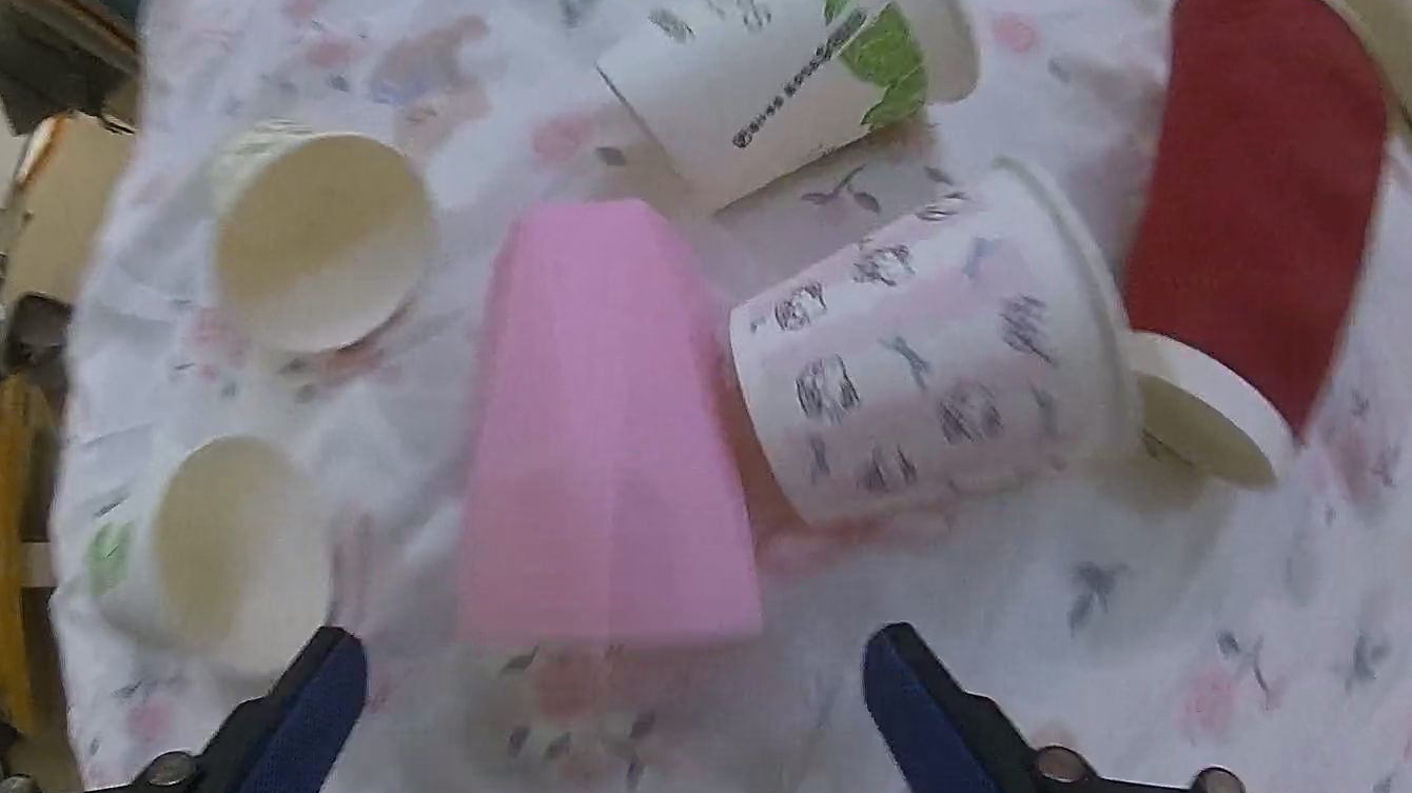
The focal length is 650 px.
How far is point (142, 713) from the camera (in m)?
0.20
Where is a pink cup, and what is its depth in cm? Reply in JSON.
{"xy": [608, 530], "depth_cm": 11.4}
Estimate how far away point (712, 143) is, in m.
0.14
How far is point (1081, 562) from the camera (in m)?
0.14
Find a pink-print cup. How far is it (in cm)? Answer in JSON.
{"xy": [947, 358], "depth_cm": 10.1}
